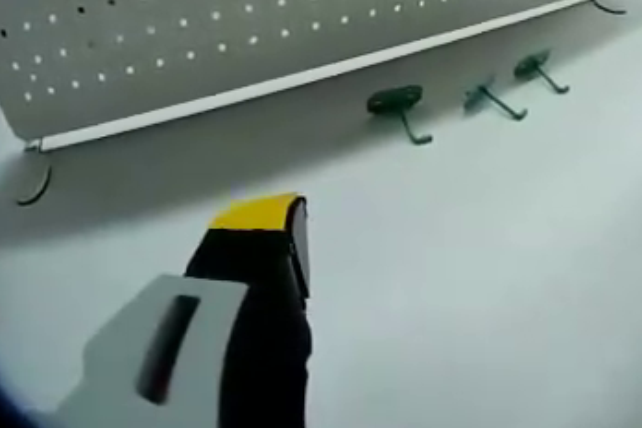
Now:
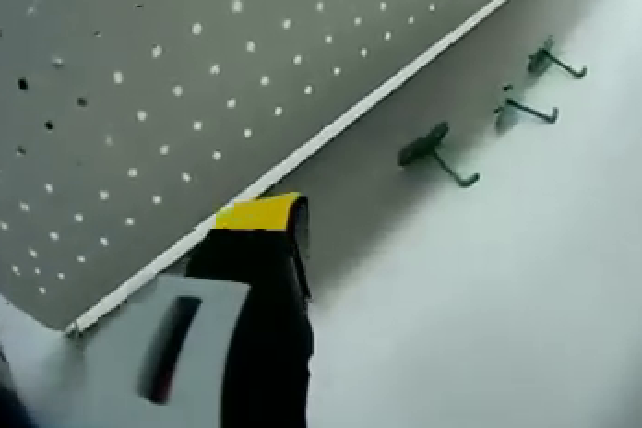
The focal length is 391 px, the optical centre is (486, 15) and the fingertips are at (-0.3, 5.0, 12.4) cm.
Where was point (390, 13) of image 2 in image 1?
out of view
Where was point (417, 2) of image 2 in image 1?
out of view
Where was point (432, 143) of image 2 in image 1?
[403, 102]
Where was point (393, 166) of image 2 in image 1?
[362, 110]
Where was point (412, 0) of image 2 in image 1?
out of view
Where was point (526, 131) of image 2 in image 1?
[492, 119]
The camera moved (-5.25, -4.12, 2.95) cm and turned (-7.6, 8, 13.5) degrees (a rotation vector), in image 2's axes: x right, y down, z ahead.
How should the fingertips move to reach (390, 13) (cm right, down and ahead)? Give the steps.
In image 1: out of view, so can't triangulate
Depth: about 28.5 cm
Right of the camera: about -7.2 cm
Down from the camera: about -0.2 cm
Offset = (right, down, depth) - fingertips = (-7.2, -0.2, 28.5) - (-0.3, 5.0, 12.4) = (-6.9, -5.2, 16.1) cm
Between the fingers? no
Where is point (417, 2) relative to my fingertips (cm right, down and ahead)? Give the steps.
In image 1: out of view, so can't triangulate
Depth: about 31.0 cm
Right of the camera = (x - centre x) * depth / focal length = (417 - 486) * 31.0 / 391 = -5.5 cm
Down from the camera = (y - centre y) * depth / focal length = (2 - 15) * 31.0 / 391 = -1.0 cm
Offset = (right, down, depth) - fingertips = (-5.5, -1.0, 31.0) - (-0.3, 5.0, 12.4) = (-5.2, -6.0, 18.6) cm
Between the fingers? no
